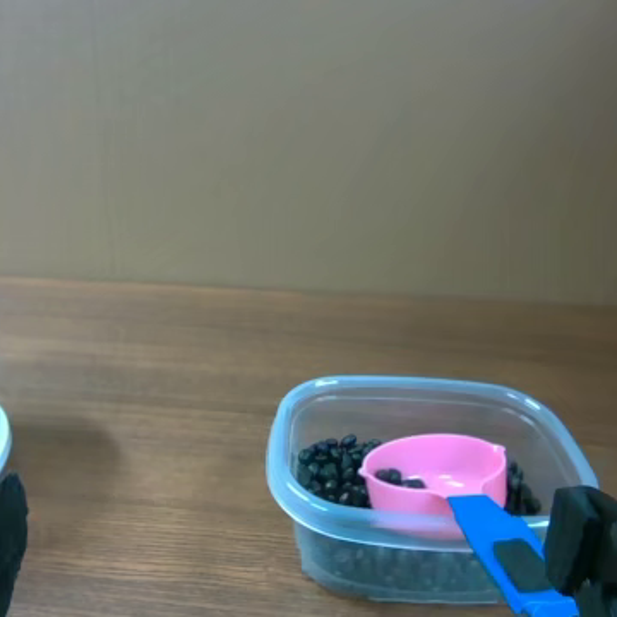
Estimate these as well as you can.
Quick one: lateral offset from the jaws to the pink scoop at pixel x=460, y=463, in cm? Right: 9.3 cm.
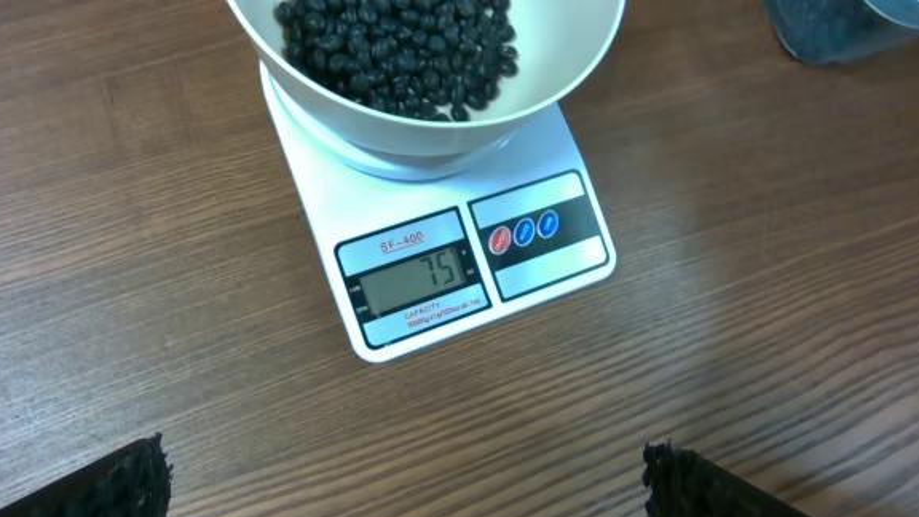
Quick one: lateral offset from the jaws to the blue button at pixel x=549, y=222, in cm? Right: 6.9 cm.
